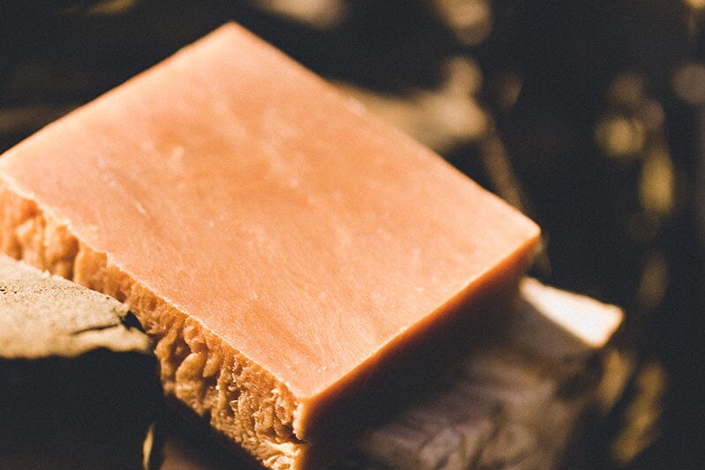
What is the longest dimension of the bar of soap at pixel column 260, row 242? 0.073 m
